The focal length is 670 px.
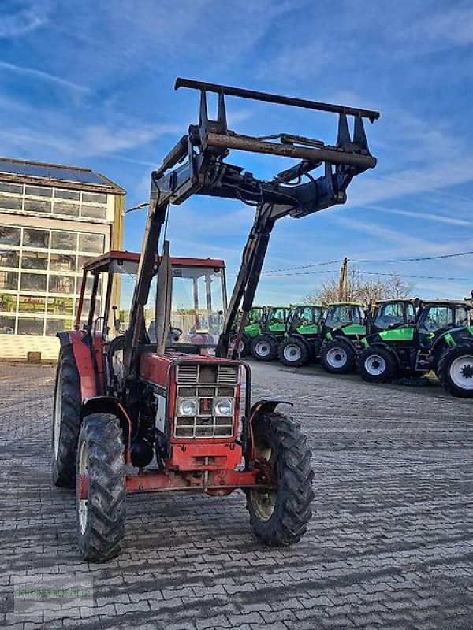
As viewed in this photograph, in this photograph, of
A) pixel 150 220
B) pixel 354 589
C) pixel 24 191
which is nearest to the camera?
pixel 354 589

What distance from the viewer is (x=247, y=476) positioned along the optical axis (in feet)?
15.4

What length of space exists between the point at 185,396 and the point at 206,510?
138cm

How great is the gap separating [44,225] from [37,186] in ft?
3.72

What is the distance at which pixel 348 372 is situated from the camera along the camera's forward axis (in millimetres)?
19469

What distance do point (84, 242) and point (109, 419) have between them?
15470mm

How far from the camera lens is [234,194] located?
4.56 metres

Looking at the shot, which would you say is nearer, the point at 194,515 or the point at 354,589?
the point at 354,589

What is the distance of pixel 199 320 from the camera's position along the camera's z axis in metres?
5.82

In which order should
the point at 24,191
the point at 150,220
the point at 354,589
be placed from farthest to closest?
the point at 24,191
the point at 150,220
the point at 354,589

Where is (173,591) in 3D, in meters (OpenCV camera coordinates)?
(-0.36, 1.59, 3.86)

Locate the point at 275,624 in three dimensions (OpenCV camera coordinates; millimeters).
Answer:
(206, 1631, 3525)

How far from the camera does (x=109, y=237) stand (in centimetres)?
1945

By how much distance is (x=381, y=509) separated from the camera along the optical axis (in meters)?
5.79

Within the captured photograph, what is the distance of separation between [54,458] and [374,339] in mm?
12689

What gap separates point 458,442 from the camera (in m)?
9.18

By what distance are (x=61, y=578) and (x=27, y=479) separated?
2.43 meters

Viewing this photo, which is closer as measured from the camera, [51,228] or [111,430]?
[111,430]

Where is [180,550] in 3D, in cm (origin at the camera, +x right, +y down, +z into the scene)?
(-37, 159, 450)

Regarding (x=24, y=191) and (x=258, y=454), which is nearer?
(x=258, y=454)

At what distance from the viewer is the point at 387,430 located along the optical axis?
10023 mm

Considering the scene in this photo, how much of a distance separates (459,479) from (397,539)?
2.28m

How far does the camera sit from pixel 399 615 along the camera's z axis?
3707 mm
